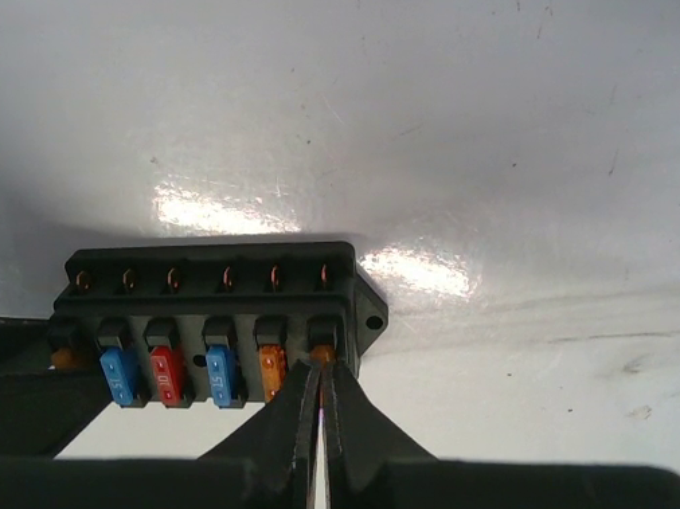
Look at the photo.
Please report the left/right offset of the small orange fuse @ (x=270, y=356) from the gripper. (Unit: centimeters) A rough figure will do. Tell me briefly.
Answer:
1 cm to the left, roughly.
